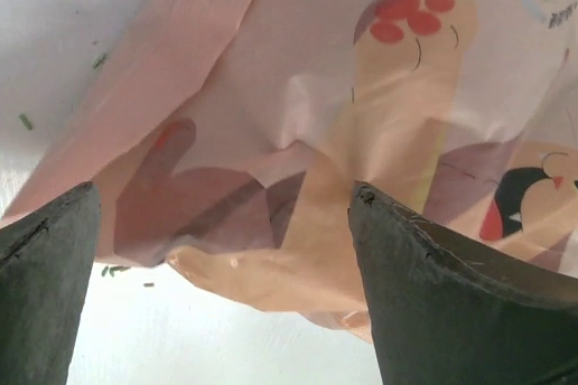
How far apart sideways are the gripper tips and the bag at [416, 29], and in what direction (inches)? Number only. Count right as positive. Answer: +2.9
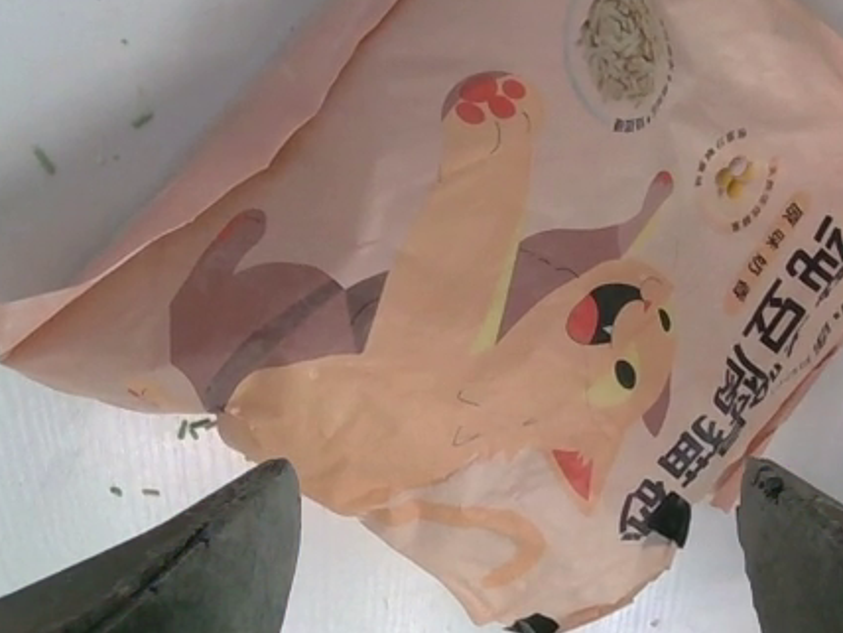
How far apart sideways are the gripper tips and the bag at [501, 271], and in what direction (inches)? Number only. Use signs: + is right. Answer: -0.2
